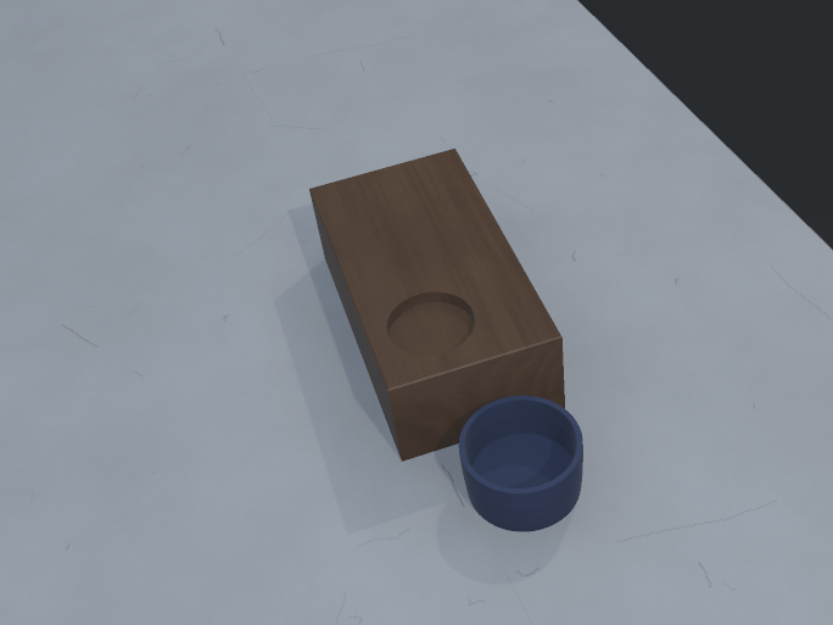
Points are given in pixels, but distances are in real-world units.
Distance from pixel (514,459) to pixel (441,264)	0.072 meters
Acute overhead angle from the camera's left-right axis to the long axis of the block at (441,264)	73 deg
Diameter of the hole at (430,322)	0.029 meters
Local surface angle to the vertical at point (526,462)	90 deg
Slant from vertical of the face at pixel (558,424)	1 deg
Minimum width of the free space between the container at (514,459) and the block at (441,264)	0.005 meters
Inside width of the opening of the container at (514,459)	0.035 meters
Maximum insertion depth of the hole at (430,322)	0.005 meters
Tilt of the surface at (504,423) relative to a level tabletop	88 deg
